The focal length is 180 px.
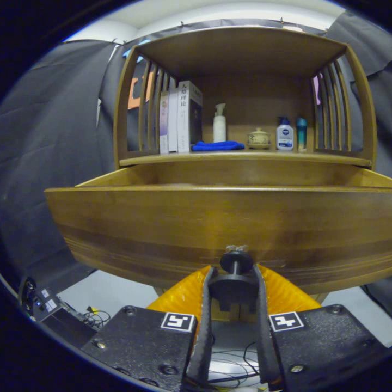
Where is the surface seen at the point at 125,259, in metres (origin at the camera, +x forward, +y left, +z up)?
(0.174, 0.083, -0.079)

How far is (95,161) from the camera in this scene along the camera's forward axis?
3.398ft

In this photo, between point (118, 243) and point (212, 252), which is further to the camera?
point (118, 243)

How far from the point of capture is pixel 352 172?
0.807ft

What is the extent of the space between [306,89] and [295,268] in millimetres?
723

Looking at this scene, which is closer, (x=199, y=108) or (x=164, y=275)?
(x=164, y=275)

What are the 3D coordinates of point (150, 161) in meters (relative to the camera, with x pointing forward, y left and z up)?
(0.336, 0.093, 0.077)

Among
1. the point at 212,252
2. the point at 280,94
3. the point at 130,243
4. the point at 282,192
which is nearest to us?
the point at 282,192

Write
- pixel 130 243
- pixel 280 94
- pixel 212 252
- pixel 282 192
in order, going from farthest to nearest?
1. pixel 280 94
2. pixel 130 243
3. pixel 212 252
4. pixel 282 192

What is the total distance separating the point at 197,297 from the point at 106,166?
1.22m

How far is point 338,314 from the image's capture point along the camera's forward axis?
39 millimetres

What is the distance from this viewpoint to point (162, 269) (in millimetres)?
162

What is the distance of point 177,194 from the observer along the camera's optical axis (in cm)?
12.9

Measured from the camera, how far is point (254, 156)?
10.88 inches

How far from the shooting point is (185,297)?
9.0cm

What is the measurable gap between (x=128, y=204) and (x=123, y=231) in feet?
0.12

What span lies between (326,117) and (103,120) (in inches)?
50.23

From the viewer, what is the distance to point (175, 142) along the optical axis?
509mm

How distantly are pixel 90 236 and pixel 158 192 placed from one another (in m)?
0.13

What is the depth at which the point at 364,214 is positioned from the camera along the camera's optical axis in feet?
0.30

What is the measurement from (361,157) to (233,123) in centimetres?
46.1

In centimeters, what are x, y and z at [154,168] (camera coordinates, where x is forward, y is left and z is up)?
(41.1, 10.1, 7.5)
